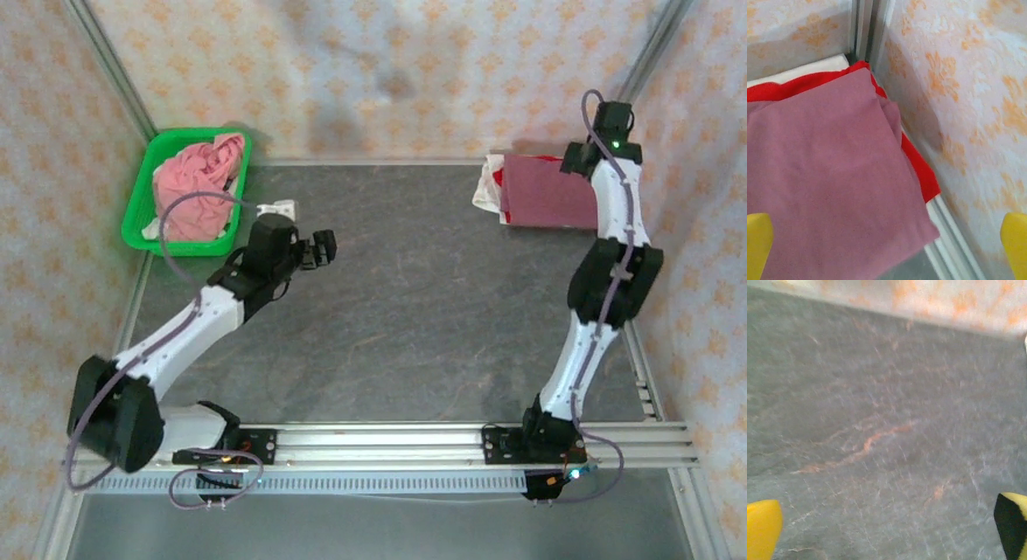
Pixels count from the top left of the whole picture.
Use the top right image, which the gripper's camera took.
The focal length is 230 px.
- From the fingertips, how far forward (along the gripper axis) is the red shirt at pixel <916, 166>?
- Approx. 14.4 cm
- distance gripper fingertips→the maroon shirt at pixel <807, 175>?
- Approx. 14.3 cm
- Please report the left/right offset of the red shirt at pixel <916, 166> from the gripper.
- 3.3 cm right
